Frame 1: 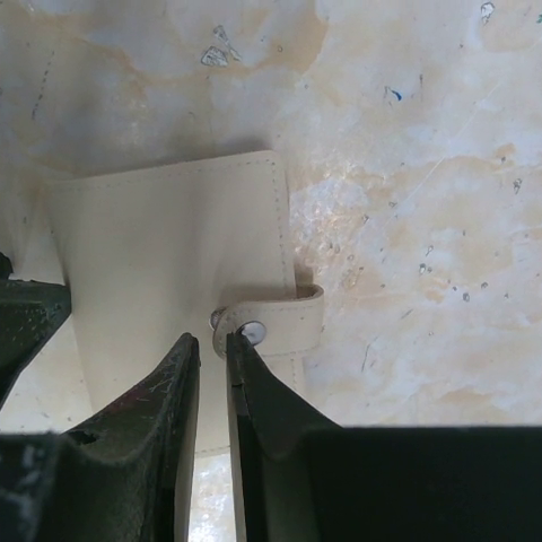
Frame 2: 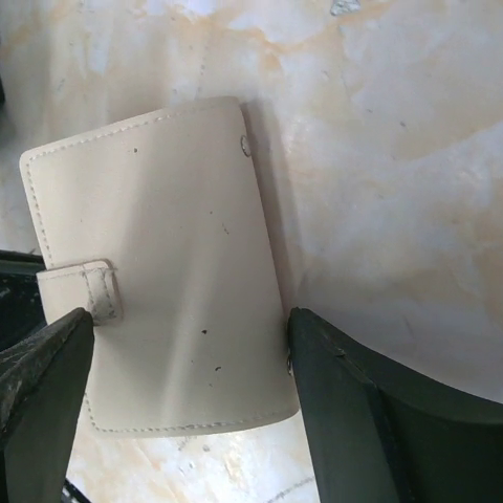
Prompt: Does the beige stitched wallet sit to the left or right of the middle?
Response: left

